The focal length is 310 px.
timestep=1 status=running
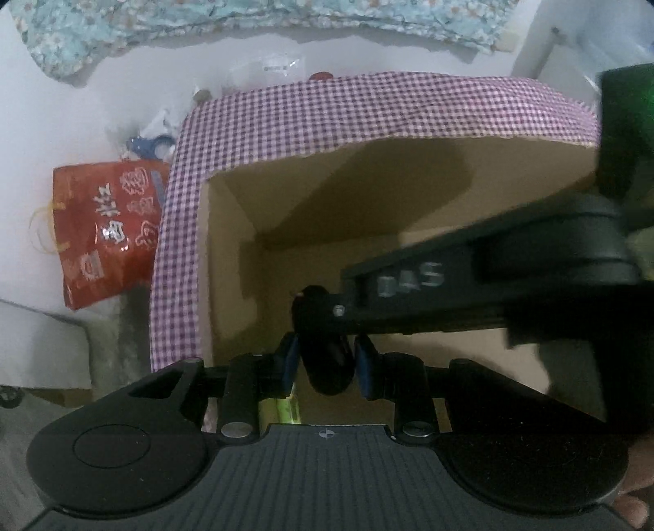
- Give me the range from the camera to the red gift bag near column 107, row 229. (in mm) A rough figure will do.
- 474 mm
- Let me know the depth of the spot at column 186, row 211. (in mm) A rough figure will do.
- 258 mm
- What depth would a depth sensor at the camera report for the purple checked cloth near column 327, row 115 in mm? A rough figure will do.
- 284 mm
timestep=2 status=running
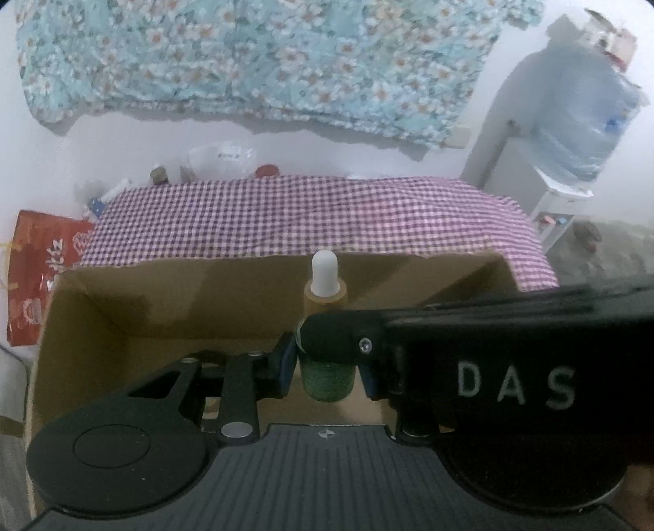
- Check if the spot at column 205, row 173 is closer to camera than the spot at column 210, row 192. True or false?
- false
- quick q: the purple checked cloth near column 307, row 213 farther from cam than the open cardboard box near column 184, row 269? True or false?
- true
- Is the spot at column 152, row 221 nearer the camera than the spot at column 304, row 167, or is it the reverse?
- the spot at column 152, row 221
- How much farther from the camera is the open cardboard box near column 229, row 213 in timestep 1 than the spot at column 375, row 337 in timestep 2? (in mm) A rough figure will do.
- 71 mm
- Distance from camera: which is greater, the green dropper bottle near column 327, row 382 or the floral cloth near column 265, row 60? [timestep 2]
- the floral cloth
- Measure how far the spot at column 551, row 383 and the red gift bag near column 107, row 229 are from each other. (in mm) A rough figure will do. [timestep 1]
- 699 mm
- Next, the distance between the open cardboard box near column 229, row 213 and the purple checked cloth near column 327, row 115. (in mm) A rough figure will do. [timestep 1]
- 188 mm
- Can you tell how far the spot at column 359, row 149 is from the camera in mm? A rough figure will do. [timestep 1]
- 143 mm
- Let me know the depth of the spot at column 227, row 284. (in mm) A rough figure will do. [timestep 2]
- 178 mm
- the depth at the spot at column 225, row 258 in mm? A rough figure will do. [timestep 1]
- 143 mm
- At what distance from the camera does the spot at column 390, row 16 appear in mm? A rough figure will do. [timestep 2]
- 489 mm
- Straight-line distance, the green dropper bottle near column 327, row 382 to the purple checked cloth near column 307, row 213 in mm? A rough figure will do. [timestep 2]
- 229 mm
